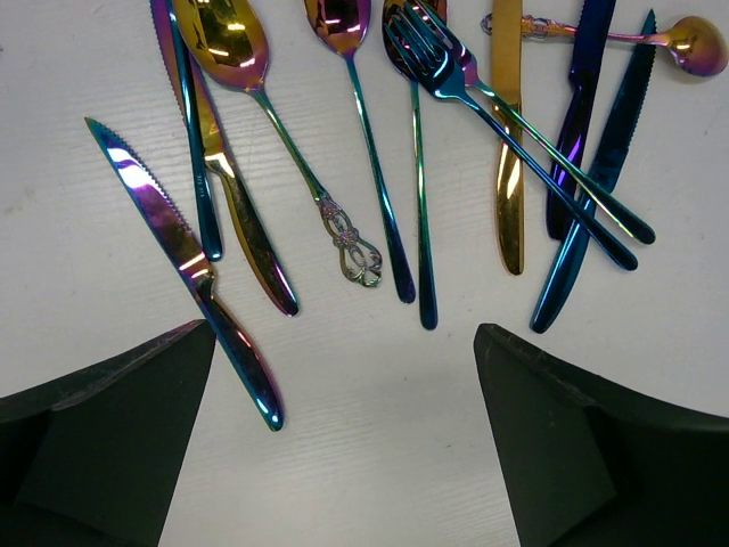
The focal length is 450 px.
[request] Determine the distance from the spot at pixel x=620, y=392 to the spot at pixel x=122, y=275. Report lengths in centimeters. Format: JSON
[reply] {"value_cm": 26.4}
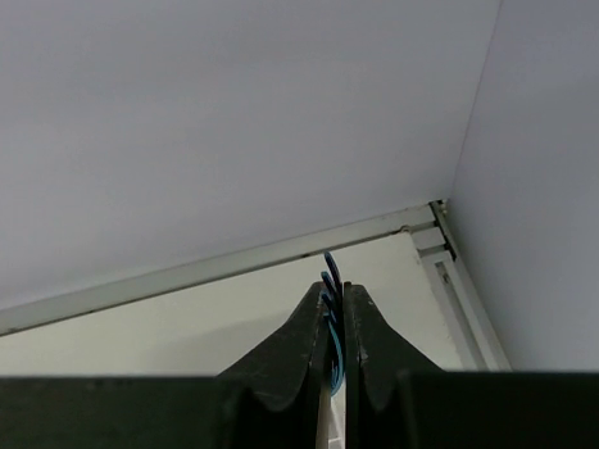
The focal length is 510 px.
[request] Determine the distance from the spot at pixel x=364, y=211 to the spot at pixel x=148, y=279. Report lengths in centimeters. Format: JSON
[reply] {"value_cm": 23.2}
